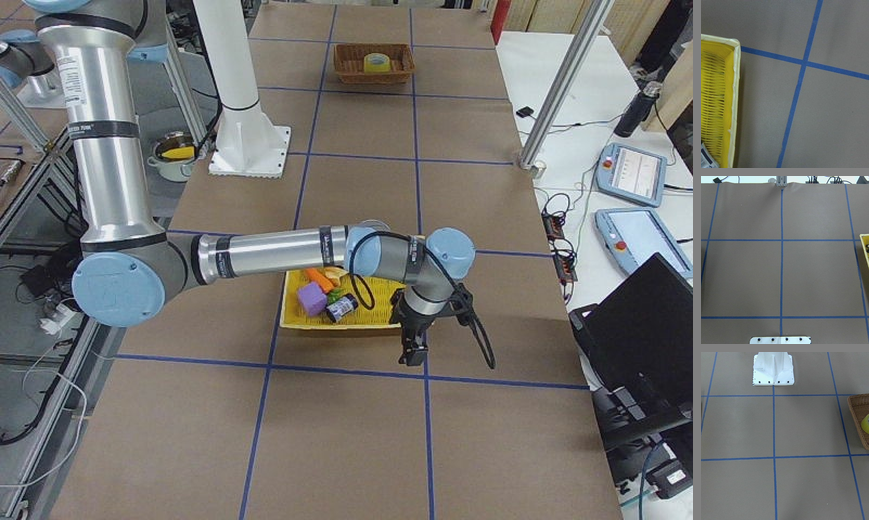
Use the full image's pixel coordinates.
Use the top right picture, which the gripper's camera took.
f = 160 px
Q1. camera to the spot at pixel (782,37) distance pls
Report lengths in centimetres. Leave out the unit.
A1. 31.1

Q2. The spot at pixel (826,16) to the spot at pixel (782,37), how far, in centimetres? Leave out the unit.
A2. 9.4

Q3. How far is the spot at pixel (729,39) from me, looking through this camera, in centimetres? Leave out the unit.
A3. 23.9

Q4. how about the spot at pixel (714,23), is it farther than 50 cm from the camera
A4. No

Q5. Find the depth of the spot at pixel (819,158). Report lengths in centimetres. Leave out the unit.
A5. 36.4

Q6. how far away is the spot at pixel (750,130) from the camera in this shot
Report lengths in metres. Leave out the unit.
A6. 0.341

